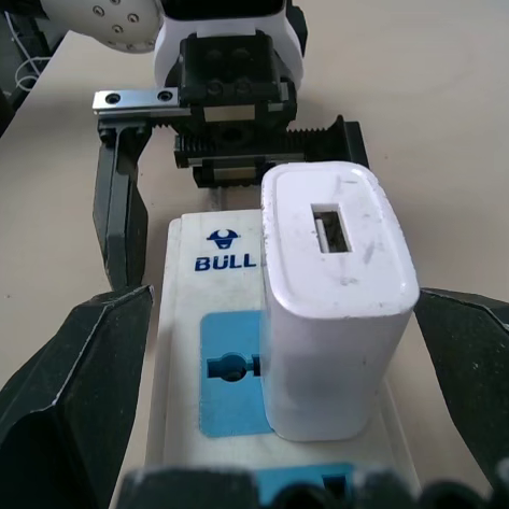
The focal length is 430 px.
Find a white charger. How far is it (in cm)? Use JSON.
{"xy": [341, 290], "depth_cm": 7.1}
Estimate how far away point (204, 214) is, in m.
0.145
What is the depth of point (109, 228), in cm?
13.9
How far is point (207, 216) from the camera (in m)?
0.144
